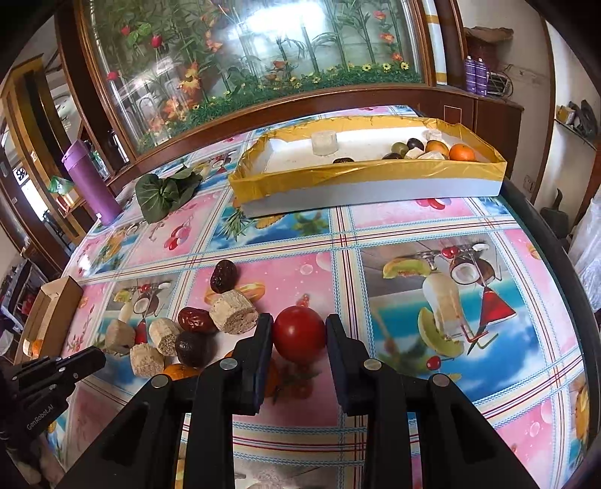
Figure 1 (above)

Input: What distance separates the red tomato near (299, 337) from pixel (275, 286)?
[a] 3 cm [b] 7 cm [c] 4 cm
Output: b
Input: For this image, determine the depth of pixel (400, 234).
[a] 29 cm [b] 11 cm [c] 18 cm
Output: c
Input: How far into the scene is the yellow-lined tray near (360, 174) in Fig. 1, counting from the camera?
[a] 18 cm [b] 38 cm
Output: a
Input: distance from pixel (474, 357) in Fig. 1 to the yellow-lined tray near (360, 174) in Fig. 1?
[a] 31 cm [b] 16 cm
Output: b
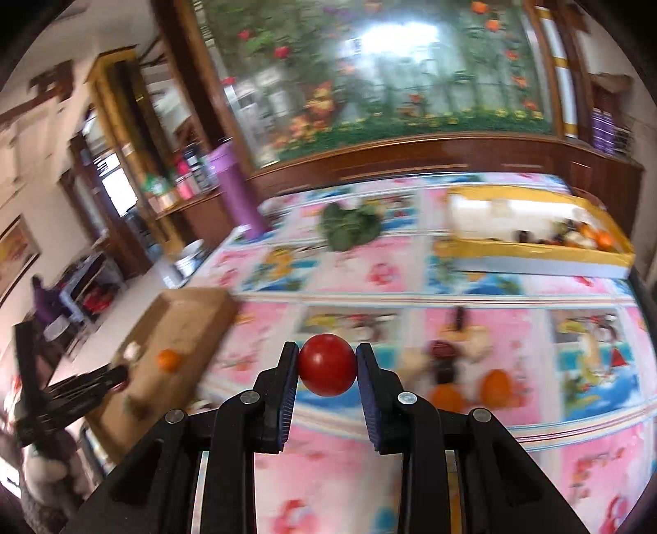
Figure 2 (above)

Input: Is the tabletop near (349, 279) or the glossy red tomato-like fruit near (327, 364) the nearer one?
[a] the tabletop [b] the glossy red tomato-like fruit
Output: b
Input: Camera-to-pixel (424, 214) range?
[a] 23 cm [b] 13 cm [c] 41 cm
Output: c
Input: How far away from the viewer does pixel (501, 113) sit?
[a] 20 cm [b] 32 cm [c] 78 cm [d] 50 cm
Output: c
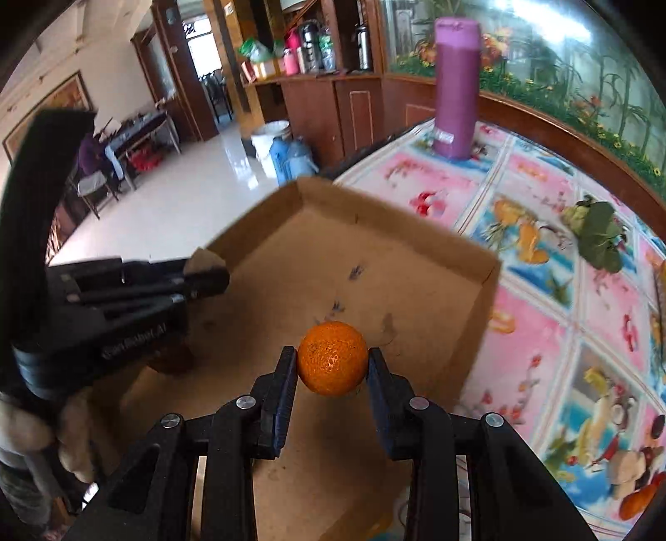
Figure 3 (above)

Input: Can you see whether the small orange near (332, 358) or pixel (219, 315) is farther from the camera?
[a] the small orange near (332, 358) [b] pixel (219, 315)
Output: b
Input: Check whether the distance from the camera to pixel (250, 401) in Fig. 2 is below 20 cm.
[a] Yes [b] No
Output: a
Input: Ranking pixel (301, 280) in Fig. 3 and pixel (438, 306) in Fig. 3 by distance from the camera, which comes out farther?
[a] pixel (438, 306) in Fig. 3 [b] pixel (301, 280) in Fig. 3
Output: b
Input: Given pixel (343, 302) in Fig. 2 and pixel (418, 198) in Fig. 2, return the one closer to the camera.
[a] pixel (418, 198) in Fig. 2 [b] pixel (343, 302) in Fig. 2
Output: b
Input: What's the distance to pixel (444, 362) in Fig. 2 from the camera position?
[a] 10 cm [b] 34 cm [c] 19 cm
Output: c
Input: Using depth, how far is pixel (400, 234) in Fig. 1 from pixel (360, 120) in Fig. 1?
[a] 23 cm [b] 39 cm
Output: a
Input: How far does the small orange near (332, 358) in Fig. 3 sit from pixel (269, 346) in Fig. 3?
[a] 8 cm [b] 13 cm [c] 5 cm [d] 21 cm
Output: a
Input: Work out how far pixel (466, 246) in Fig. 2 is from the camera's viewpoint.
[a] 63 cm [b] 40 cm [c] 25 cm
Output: c
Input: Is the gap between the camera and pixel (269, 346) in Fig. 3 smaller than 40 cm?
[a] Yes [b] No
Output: a
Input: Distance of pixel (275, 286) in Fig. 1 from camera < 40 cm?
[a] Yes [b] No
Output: a
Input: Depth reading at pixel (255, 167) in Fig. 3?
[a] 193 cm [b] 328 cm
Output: a
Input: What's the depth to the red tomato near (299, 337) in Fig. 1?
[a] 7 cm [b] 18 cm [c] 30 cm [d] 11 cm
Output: d
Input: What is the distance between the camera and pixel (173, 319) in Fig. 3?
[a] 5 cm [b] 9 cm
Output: b
